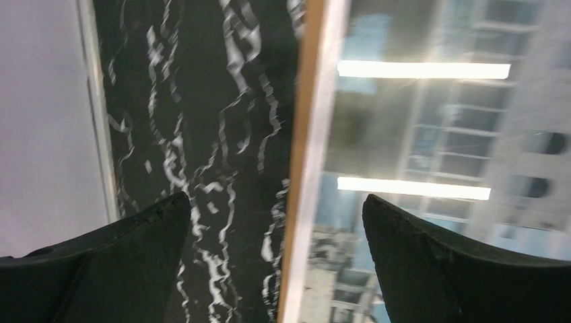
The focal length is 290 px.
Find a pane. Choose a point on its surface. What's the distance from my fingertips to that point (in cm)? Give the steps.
Where the fingertips would meet: at (275, 199), depth ≈ 14.9 cm
Pane: at (462, 144), depth ≈ 22.1 cm
Ahead = object depth - fingertip depth = 22.1 - 14.9 = 7.2 cm
Right of the fingertips ≈ 14.3 cm
Down from the fingertips ≈ -3.3 cm
Straight-line distance = √(ahead² + right² + down²) = √(7.2² + 14.3² + (-3.3)²) = 16.3 cm
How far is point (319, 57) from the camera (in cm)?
21.8
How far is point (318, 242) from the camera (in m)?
0.26
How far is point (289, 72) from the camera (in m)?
0.23
